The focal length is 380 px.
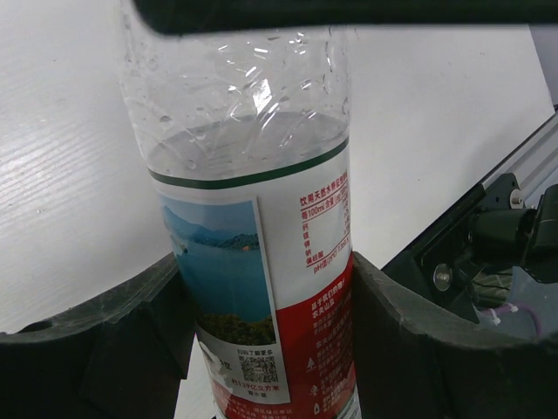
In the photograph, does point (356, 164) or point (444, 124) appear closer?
point (356, 164)

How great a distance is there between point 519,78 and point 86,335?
0.591 metres

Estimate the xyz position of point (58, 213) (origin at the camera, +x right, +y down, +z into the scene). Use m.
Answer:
(-0.142, 0.003, 0.245)

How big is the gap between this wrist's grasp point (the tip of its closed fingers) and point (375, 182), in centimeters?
24.6

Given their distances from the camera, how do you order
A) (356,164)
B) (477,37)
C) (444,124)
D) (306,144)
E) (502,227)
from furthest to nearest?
(477,37)
(444,124)
(502,227)
(356,164)
(306,144)

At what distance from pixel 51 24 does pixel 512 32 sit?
20.79 inches

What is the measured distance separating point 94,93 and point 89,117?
0.65 inches

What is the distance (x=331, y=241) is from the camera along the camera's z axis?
0.326 feet

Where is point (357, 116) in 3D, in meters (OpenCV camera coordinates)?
(0.075, -0.089, 0.363)

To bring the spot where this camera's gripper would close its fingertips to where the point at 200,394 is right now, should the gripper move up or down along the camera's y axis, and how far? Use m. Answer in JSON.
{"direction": "down", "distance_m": 0.123}

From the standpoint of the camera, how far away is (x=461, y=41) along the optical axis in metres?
0.440

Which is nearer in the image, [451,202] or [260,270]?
[260,270]

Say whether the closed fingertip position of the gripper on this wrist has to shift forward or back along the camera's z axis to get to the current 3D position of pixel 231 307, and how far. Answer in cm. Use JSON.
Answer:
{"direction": "back", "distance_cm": 5.0}

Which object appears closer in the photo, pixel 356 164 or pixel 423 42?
pixel 356 164

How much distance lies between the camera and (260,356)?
0.104 metres

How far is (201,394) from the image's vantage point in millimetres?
285

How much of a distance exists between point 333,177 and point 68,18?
0.813 ft

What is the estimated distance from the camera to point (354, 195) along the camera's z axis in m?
0.359

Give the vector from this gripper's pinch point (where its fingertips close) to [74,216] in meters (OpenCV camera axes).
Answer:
(-0.132, -0.014, 0.099)

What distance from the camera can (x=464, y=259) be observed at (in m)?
0.425

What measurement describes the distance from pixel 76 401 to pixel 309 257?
5.7 cm

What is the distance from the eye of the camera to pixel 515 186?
47.7 centimetres

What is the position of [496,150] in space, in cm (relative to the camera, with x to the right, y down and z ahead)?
(27.3, -7.4, 46.8)

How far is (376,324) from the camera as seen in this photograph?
0.091 metres

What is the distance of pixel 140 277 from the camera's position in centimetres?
10.9

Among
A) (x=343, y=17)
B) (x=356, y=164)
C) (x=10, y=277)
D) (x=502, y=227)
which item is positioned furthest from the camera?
(x=502, y=227)

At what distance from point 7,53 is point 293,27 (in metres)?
0.255
